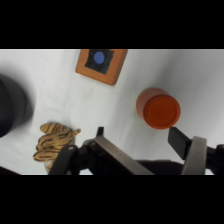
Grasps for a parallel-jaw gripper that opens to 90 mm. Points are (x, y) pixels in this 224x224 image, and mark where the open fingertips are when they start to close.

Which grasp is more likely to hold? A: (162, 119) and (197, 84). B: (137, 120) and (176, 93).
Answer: B

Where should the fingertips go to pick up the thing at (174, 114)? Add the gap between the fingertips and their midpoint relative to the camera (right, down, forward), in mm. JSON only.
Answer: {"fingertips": [[141, 124], [172, 88]], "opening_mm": 89, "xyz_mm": [86, -12, 237]}

